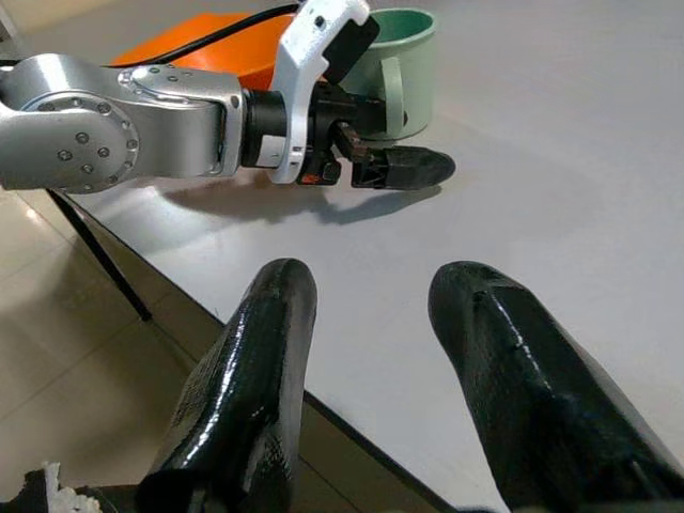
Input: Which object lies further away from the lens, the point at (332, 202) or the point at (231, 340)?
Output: the point at (332, 202)
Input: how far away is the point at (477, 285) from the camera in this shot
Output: 8.3 cm
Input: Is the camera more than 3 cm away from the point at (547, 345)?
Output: yes
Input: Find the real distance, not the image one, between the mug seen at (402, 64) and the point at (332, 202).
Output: 11.4 cm
